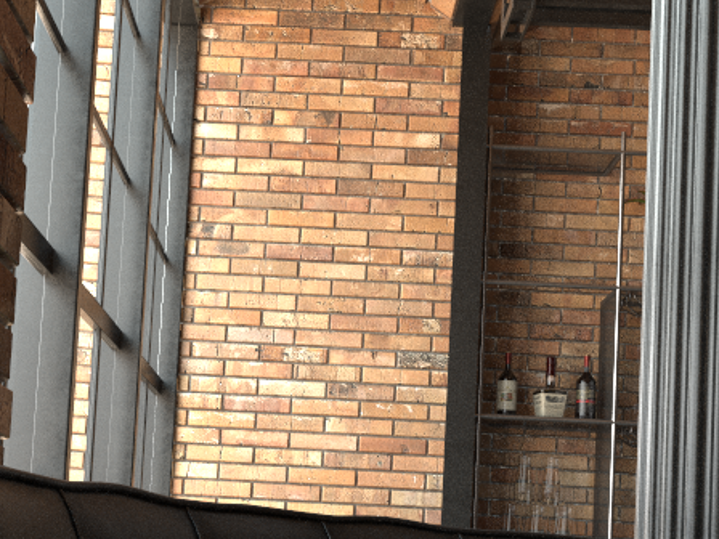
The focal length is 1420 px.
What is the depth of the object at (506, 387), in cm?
615.1
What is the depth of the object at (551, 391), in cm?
610.0
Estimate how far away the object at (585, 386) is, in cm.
611.4
